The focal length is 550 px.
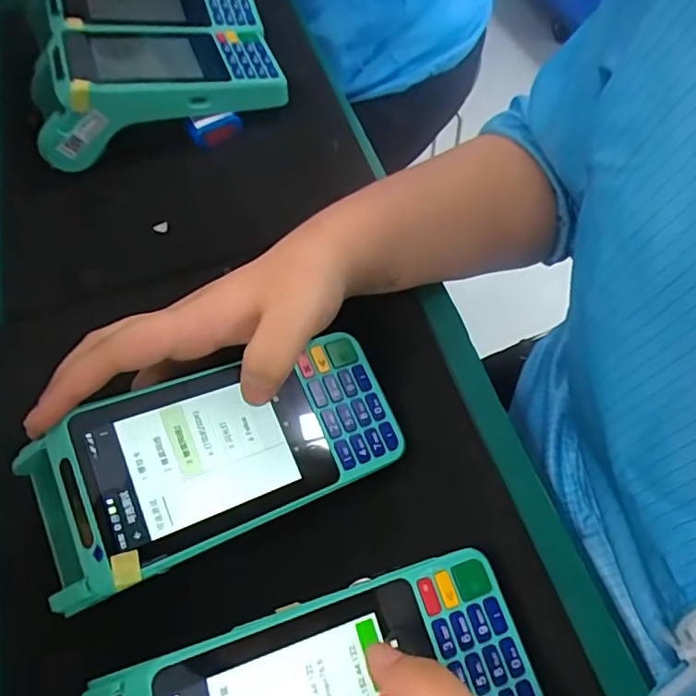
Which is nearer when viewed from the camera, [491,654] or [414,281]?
[491,654]

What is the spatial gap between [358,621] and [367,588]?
1.3cm

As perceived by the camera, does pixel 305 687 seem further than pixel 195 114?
No

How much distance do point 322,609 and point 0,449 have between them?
22.3 centimetres

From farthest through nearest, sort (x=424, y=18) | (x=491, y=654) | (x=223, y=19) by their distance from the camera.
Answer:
(x=424, y=18) → (x=223, y=19) → (x=491, y=654)

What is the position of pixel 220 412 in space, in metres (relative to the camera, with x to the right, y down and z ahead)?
(-0.058, 0.029, 0.250)

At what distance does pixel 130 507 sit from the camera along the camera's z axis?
0.729 ft

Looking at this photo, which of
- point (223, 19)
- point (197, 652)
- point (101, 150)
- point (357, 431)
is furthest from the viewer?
point (223, 19)

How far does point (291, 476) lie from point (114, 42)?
34.8 cm

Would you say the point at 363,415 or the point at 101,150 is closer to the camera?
the point at 363,415

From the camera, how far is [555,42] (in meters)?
1.71

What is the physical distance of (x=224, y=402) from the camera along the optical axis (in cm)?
25.1

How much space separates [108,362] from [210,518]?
0.08 meters

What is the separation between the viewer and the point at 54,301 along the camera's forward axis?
1.130 ft

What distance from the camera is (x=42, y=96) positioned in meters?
0.38

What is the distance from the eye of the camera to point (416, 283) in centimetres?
32.2

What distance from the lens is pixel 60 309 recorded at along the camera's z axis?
0.34 metres

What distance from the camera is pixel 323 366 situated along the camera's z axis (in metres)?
0.27

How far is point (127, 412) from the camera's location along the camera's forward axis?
0.24 meters

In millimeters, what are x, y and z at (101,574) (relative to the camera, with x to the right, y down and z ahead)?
(-95, 87, 213)

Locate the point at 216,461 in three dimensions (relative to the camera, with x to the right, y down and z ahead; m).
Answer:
(-0.057, 0.049, 0.241)

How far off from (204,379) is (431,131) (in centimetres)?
67.9

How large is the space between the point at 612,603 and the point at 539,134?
0.857ft
